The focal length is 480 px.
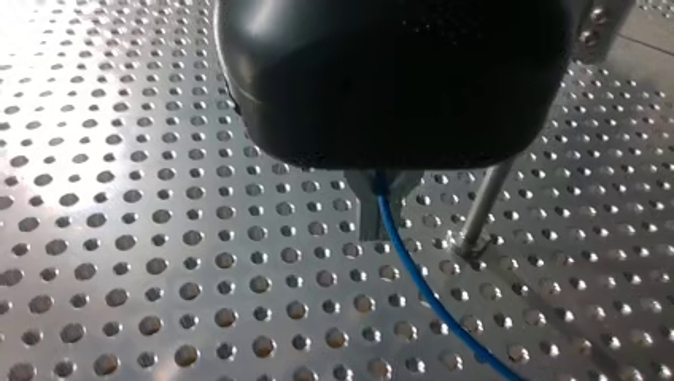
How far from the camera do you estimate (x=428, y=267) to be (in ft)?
0.720

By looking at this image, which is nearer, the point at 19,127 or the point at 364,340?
the point at 364,340

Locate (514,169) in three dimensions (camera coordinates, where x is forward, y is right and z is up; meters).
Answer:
(0.270, 0.096, 0.020)

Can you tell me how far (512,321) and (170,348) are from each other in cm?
13.8

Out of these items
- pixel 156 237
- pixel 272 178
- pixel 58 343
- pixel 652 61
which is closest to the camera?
pixel 58 343

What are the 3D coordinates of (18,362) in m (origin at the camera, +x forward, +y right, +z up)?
(0.174, -0.117, -0.057)

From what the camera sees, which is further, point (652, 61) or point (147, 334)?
point (652, 61)

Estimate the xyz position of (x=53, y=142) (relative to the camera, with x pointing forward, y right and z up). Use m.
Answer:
(0.254, -0.152, 0.033)

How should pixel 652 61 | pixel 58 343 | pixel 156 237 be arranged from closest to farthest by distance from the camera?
pixel 58 343, pixel 156 237, pixel 652 61

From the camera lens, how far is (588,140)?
0.966 feet

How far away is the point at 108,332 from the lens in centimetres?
18.8

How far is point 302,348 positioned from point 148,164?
0.128 meters

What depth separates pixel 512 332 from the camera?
0.201 metres

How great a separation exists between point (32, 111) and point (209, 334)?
6.88 inches

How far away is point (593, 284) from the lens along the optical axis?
0.725 ft

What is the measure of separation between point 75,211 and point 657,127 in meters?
0.339

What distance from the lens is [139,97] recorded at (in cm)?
28.4

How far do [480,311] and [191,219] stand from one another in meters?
0.138

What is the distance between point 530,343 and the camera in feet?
0.650

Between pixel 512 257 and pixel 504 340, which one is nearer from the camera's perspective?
pixel 504 340

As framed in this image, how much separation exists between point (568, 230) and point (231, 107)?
19.7cm

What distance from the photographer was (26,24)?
1.070ft

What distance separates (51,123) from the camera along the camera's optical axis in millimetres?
262
